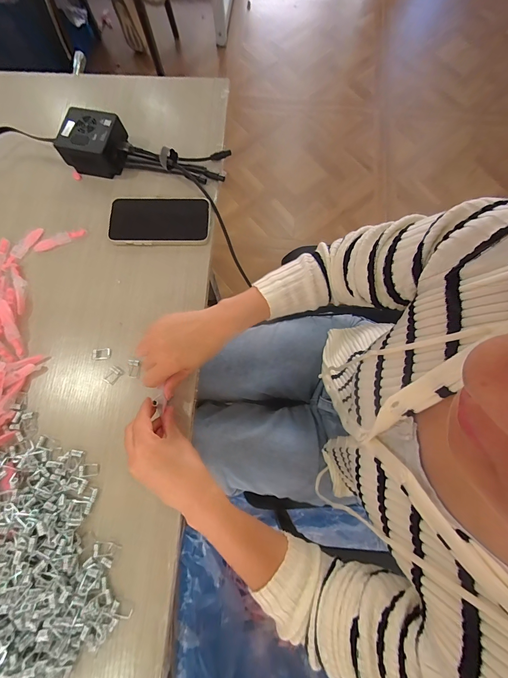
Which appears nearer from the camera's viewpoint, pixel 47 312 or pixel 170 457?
pixel 170 457

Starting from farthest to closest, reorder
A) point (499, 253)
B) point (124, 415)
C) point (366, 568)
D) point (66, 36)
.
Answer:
point (66, 36) → point (124, 415) → point (366, 568) → point (499, 253)

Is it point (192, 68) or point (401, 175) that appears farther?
point (192, 68)

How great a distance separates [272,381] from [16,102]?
2.190ft

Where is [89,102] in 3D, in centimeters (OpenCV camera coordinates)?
(-29.5, -42.4, 52.4)

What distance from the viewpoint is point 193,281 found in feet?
1.352

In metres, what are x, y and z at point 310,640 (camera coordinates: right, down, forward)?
(0.054, 0.289, 0.279)

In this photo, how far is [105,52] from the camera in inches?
58.80

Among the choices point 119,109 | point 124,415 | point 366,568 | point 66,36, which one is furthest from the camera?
point 66,36

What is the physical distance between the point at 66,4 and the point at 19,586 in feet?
6.412

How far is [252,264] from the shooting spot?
1.344 metres

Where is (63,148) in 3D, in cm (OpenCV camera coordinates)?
(-27.1, -27.0, 41.5)

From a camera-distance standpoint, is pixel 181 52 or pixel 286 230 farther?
pixel 181 52

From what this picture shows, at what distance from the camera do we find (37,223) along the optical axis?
44.1cm

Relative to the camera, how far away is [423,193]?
1456 mm

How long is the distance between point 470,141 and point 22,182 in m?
1.946

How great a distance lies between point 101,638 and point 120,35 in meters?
2.266

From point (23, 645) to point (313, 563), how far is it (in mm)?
304

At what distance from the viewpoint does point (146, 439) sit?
0.295 metres

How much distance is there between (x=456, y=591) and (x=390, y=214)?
1.550 m

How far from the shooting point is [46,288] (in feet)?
1.352

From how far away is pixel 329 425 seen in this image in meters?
0.481

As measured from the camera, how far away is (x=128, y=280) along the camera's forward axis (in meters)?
0.414
